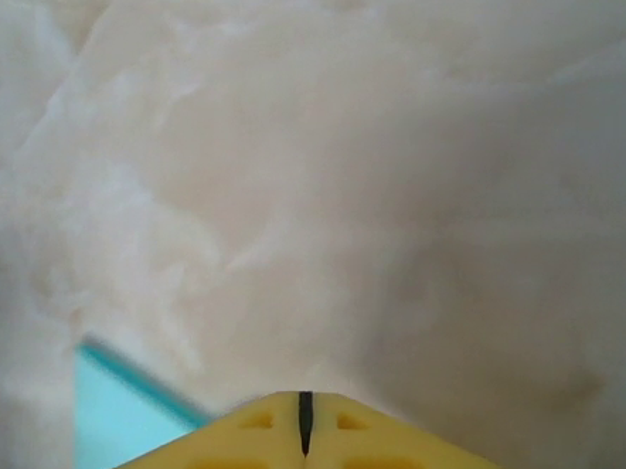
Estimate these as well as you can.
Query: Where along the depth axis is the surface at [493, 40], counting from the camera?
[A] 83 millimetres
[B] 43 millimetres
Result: A
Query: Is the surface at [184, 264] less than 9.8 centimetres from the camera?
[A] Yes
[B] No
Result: B
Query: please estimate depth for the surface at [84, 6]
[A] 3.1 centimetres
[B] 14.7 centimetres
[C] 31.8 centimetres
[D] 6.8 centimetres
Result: B
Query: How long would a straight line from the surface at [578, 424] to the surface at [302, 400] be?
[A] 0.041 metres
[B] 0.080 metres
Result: A
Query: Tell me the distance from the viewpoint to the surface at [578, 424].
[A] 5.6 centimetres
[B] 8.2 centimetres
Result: B
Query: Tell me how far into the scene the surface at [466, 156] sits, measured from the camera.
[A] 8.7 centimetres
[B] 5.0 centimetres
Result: A
